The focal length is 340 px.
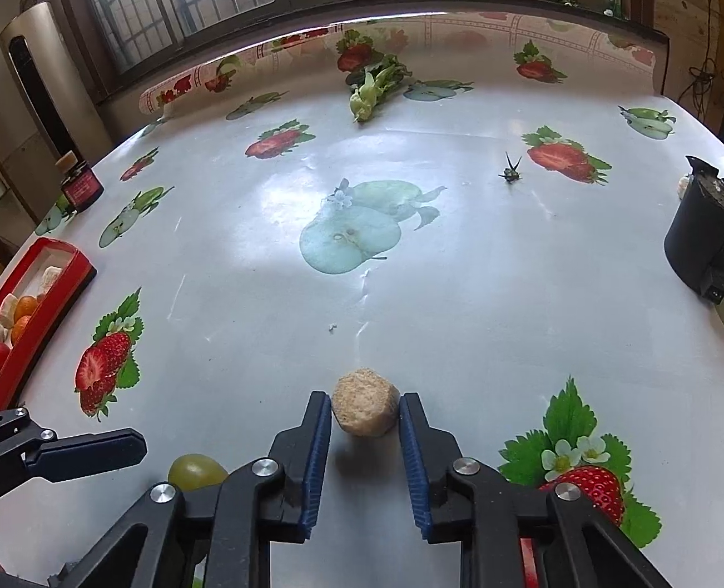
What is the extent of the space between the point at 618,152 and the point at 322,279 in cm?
28.3

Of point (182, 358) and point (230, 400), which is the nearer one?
point (230, 400)

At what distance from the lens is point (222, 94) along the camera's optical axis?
48.9 centimetres

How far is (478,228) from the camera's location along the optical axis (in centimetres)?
18.6

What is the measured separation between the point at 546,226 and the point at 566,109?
228mm

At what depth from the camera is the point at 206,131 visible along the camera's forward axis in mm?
409

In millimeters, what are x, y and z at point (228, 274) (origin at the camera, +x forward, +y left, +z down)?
(198, 81, -12)

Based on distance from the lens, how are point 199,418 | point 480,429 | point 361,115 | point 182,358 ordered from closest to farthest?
1. point 480,429
2. point 199,418
3. point 182,358
4. point 361,115

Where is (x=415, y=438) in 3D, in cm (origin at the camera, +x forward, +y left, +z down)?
(9.2, -1.6, 4.1)

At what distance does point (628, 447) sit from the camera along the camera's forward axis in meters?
0.096

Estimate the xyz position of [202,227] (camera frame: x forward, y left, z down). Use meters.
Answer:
(0.241, 0.122, -0.053)

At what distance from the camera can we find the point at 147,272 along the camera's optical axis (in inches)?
8.76

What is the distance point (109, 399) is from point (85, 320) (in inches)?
3.76

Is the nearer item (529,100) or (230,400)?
(230,400)

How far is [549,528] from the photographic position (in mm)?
57

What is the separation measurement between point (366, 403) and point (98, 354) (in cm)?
19.3

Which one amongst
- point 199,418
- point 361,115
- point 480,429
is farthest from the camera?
point 361,115

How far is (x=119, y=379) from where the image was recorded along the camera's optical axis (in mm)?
164

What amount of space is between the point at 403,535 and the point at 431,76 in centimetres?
47.6

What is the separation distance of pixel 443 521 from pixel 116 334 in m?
0.225

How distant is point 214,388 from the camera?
15.0 cm

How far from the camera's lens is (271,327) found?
167mm

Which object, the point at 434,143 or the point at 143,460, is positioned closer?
the point at 143,460
